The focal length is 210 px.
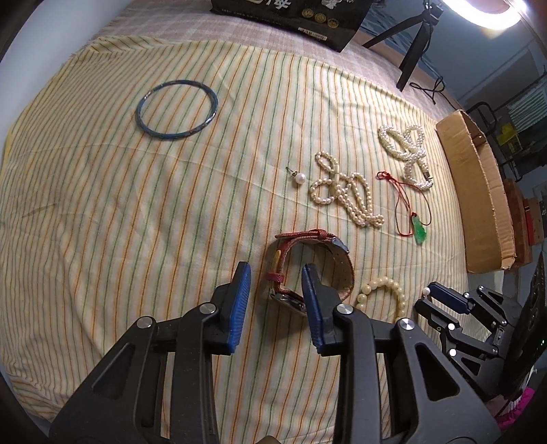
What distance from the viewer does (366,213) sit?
0.169 metres

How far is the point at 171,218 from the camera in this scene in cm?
12.6

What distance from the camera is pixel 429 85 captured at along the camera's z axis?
0.347 metres

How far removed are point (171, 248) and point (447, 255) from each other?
0.952ft

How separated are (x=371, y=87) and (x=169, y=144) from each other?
26.3cm

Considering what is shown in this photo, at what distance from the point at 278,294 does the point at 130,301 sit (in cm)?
9.7

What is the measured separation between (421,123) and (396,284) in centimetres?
25.3

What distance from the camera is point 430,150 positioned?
0.771ft

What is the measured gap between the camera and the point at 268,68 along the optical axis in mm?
185

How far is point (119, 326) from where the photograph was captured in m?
0.097

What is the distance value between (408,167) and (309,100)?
125 millimetres

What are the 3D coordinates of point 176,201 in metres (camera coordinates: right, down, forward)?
(-0.065, -0.010, 0.130)

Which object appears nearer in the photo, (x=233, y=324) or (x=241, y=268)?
(x=233, y=324)

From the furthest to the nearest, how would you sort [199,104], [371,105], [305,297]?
1. [371,105]
2. [199,104]
3. [305,297]

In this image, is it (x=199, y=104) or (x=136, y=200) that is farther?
(x=199, y=104)

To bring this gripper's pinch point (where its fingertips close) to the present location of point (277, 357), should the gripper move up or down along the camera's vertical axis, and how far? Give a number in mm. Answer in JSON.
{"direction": "down", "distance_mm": 64}

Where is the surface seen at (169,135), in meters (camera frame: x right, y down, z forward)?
(-0.078, -0.060, 0.136)

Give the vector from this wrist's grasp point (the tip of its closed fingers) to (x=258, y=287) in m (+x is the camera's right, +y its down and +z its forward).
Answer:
(-0.010, 0.012, 0.003)

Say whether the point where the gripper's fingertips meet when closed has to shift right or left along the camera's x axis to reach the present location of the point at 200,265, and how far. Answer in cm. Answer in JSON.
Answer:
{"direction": "left", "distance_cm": 4.7}

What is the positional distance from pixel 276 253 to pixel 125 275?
0.101m

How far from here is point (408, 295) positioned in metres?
0.163

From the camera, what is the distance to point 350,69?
235 mm

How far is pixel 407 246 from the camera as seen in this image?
0.574 feet

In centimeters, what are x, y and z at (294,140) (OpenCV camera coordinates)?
(1.7, -6.4, 16.8)

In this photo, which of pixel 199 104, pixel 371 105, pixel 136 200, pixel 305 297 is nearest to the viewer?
pixel 305 297

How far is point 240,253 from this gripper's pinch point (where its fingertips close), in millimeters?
24

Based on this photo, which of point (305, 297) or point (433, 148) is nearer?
point (305, 297)
